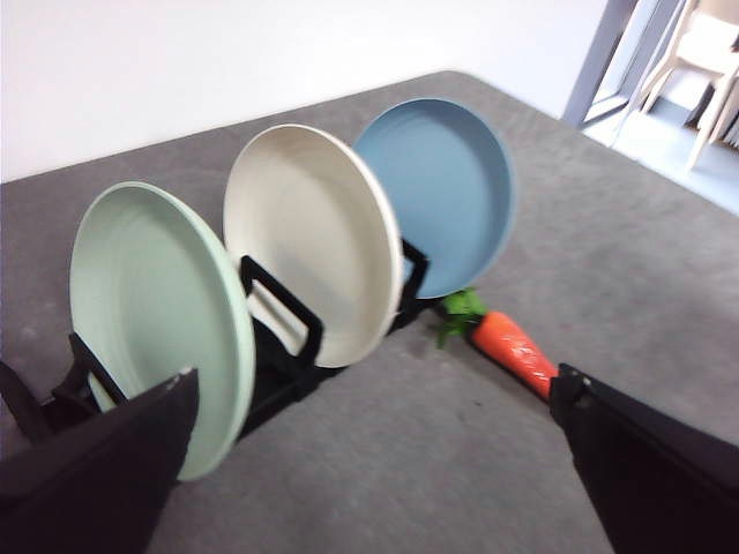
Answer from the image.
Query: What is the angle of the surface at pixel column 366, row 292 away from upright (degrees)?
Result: 10
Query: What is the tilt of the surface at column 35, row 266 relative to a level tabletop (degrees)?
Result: 0
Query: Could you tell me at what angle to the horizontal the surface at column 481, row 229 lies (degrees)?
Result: 60
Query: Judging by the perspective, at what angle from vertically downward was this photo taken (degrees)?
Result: 48
